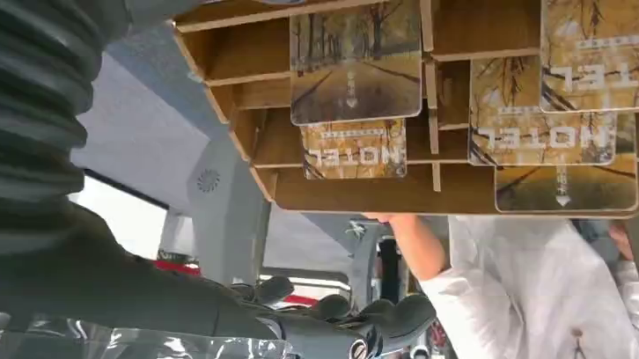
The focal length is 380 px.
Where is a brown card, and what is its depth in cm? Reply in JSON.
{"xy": [354, 150], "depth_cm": 18.9}
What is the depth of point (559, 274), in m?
0.808
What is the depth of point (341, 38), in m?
0.155
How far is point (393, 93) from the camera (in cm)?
14.9
